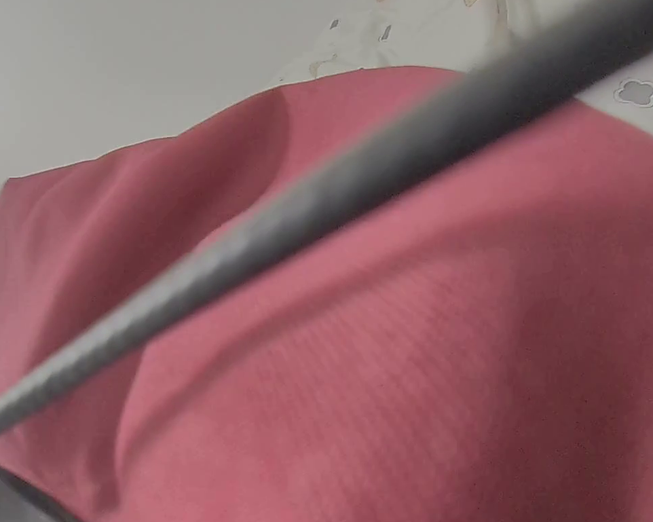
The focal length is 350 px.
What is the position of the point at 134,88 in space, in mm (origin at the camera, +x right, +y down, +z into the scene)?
(-672, -674, 1156)

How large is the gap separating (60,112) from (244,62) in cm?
90.4

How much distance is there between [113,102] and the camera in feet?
3.986

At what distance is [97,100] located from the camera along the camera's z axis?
1.203 m

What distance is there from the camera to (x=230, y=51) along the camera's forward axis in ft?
3.360

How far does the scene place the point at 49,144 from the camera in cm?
143.1

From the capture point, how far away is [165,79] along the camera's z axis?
1.125 meters

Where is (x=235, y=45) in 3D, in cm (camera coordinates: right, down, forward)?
(-24.5, -67.1, 100.4)

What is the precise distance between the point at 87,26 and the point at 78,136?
629 millimetres

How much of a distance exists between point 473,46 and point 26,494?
21.63 inches

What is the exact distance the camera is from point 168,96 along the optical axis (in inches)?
46.82

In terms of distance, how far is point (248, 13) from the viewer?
35.90 inches

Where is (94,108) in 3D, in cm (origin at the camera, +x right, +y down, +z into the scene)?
(-91.6, -68.0, 123.7)

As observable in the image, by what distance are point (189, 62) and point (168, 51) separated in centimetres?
7.7

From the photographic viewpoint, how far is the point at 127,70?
1.083m

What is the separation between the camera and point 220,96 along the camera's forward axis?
118.0 cm
